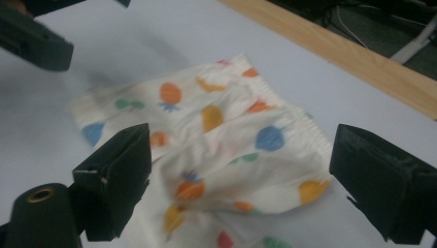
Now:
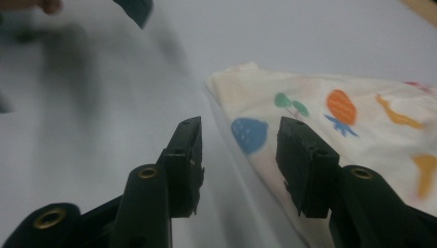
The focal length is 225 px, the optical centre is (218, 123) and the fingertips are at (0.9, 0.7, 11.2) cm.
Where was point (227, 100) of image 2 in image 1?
[78, 116]
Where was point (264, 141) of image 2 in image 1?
[101, 135]
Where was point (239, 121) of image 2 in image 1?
[87, 127]
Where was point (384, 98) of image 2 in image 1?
[201, 77]
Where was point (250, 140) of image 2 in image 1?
[93, 137]
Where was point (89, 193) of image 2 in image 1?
out of view
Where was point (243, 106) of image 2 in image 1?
[90, 116]
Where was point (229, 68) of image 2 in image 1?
[83, 94]
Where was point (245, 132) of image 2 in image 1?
[89, 133]
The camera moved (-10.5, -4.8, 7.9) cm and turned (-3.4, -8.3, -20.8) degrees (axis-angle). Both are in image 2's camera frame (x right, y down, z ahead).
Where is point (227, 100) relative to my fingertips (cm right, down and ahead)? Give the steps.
Match in image 1: (78, 116)
Lens distortion: small
With the camera's turn undone = (78, 116) rotated by (3.4, 8.3, 20.8) degrees = (131, 63)
Shift in x = 131 - 227 = -96 px
Pixels from centre = 131 - 218 = -87 px
Depth = (focal length * move right - pixels from centre * move ahead) / shift = (225 * (-10.5) - (-87) * 7.9) / (-96) = (-2362.5 - (-687.3)) / (-96) = -1675.2 / (-96) = 17.4 cm
Right of the camera = (x - centre x) * depth / focal length = (227 - 218) * 17.4 / 225 = 0.7 cm
Down from the camera = (y - centre y) * depth / focal length = (100 - 123) * 17.4 / 225 = -1.8 cm
Offset = (right, down, depth) - fingertips = (0.7, -1.8, 17.4) - (0.9, 0.7, 11.2) = (-0.2, -2.5, 6.2) cm
Is that point where the fingertips would close? no
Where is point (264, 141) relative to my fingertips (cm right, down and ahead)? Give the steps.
Match in image 1: (101, 135)
Lens distortion: small
With the camera's turn undone = (101, 135) rotated by (3.4, 8.3, 20.8) degrees = (144, 87)
Shift in x = 144 - 264 = -120 px
Pixels from centre = 144 - 218 = -74 px
Depth = (focal length * move right - pixels from centre * move ahead) / shift = (225 * (-10.5) - (-74) * 7.9) / (-120) = (-2362.5 - (-584.6)) / (-120) = -1777.9 / (-120) = 14.8 cm
Right of the camera = (x - centre x) * depth / focal length = (264 - 218) * 14.8 / 225 = 3.0 cm
Down from the camera = (y - centre y) * depth / focal length = (141 - 123) * 14.8 / 225 = 1.2 cm
Offset = (right, down, depth) - fingertips = (3.0, 1.2, 14.8) - (0.9, 0.7, 11.2) = (2.1, 0.5, 3.6) cm
Is that point where the fingertips would close? no
